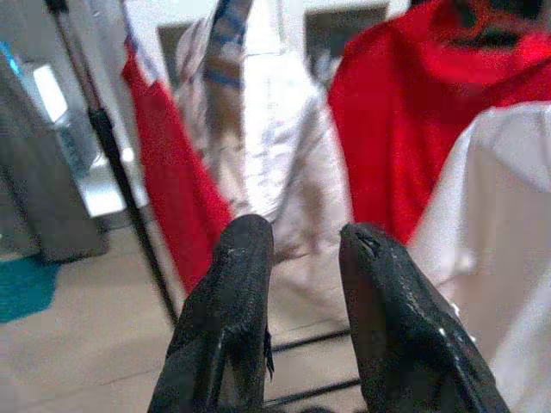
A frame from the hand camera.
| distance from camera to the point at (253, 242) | 8.0 cm. |
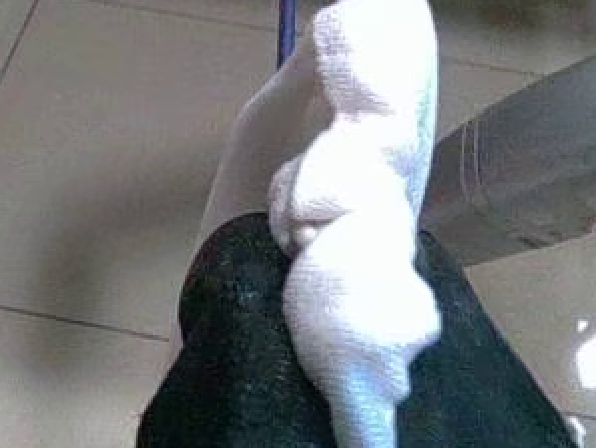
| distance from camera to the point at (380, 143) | 7.2 cm. |
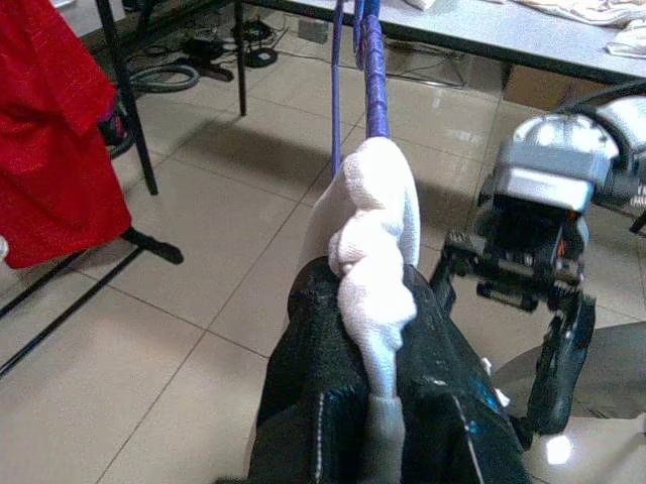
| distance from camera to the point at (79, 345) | 97.1 cm. |
